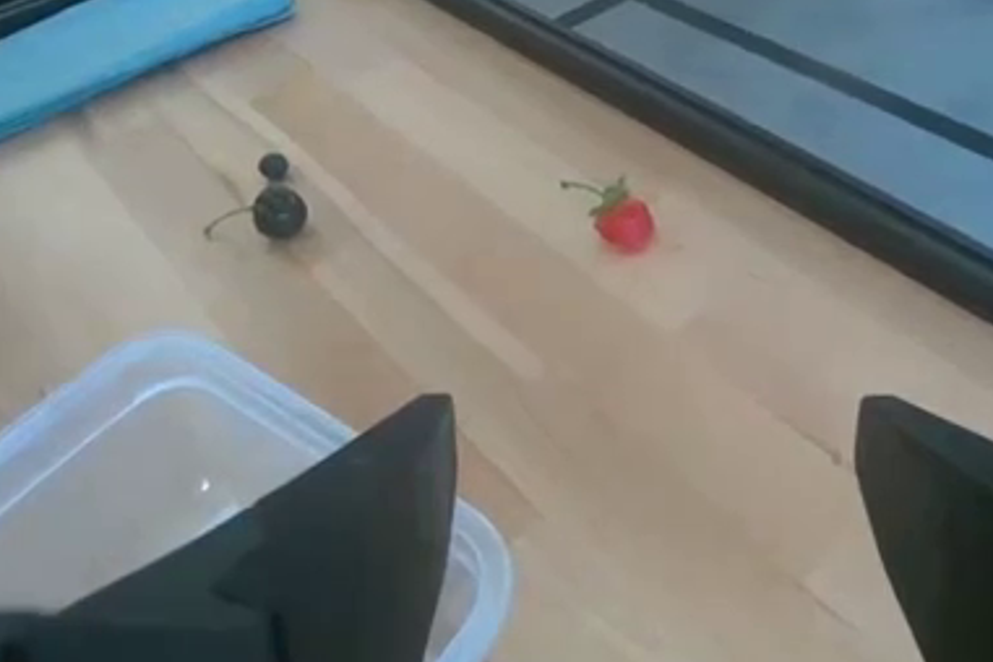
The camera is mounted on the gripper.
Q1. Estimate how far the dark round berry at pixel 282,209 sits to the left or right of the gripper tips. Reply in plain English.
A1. The left/right displacement of the dark round berry at pixel 282,209 relative to the tool tip is 163 millimetres left.

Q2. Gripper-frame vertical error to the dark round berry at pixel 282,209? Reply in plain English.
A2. The gripper's vertical error to the dark round berry at pixel 282,209, expressed in its own frame, is 47 millimetres down.

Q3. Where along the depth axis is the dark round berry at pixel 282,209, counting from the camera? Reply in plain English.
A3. In camera coordinates, the dark round berry at pixel 282,209 has a depth of 430 millimetres.

